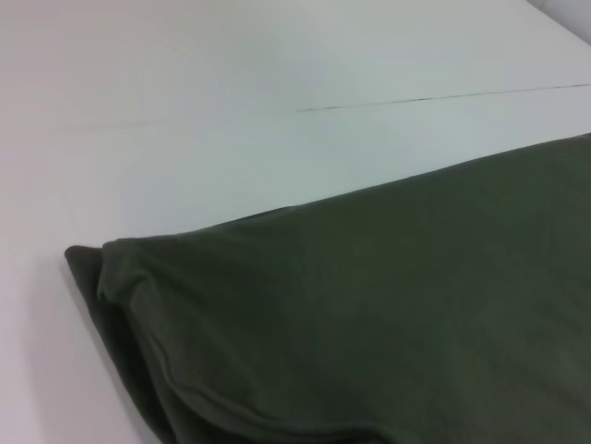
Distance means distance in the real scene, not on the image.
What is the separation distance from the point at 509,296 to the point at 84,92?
0.315m

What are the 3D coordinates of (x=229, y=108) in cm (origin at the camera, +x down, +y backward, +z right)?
(-9.0, -43.5, -4.6)

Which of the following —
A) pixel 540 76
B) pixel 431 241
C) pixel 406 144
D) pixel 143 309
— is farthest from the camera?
pixel 540 76

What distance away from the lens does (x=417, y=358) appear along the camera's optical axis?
0.974ft

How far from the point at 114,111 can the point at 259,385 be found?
0.744ft

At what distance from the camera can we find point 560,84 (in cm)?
68.7

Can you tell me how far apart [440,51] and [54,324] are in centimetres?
53.9

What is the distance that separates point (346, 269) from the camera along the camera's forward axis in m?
0.331

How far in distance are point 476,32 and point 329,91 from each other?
33.7 centimetres

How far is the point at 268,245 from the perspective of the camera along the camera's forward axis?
1.064 ft

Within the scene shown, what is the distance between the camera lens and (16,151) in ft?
1.096

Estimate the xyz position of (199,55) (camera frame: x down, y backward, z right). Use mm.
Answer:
(-145, -481, -76)

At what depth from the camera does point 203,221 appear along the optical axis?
0.337 meters

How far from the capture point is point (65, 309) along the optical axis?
26.8cm

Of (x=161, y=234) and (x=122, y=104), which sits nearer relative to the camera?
(x=161, y=234)

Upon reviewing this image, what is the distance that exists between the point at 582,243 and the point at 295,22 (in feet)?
1.145

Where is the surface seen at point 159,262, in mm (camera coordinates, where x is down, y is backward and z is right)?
(19, -292, -67)

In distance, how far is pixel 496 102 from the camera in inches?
23.33

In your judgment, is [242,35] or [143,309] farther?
[242,35]

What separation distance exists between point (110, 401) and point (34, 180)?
14.5 centimetres

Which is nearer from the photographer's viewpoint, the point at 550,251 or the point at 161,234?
the point at 161,234

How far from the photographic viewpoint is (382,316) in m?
0.312

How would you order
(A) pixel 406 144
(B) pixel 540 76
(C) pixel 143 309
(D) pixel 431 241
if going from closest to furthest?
(C) pixel 143 309 → (D) pixel 431 241 → (A) pixel 406 144 → (B) pixel 540 76
